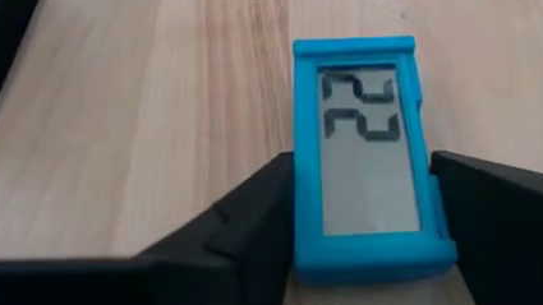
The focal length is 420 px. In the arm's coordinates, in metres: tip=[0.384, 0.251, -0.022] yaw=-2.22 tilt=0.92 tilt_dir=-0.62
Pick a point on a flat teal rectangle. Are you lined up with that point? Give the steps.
Flat teal rectangle: pixel (362, 155)
Where the gripper would land if it went straight down: (370, 172)
Gap right in the image ~ -0.003 m
Gap up in the image ~ 0.000 m
Image right, in the arm's axes = (cos(yaw), sin(yaw)) = (cos(-2.22), sin(-2.22)) = (-0.605, -0.797)
Image up, in the arm's axes = (-sin(yaw), cos(yaw)) = (0.797, -0.605)
Move = gap right * image right + gap up * image up = -0.003 * (-0.605, -0.797) + 0.000 * (0.797, -0.605) = (0.002, 0.002) m
Target = tip + move = (0.384, 0.251) + (0.002, 0.002) = (0.386, 0.253) m
Distance to move = sqrt(0.002**2 + 0.002**2) = 0.003 m
Lined up (within 0.02 m)? 0.003 < 0.02, so yes
